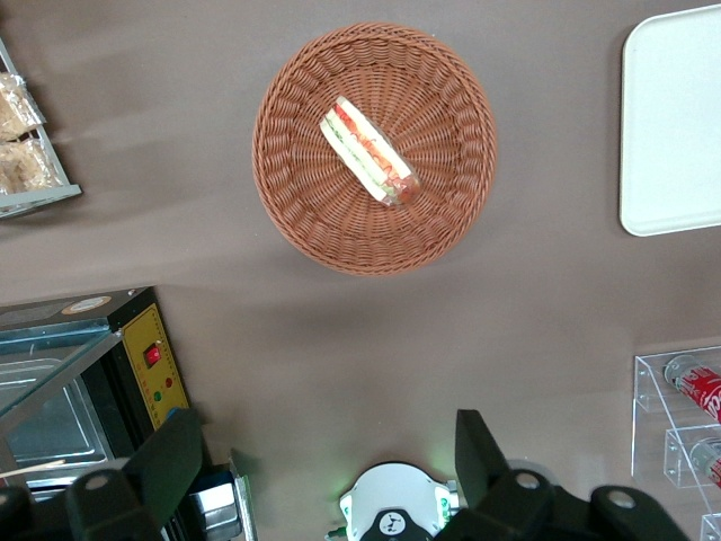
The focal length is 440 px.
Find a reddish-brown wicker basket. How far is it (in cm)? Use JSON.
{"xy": [293, 203], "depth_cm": 57.4}
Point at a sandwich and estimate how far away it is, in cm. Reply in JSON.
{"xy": [368, 151], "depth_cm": 46.5}
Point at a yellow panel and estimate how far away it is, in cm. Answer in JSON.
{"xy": [153, 361], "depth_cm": 61.8}
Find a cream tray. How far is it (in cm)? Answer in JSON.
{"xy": [674, 124], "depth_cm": 55.0}
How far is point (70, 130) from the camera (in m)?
0.58
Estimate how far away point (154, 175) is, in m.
0.59
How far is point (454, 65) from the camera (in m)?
0.49
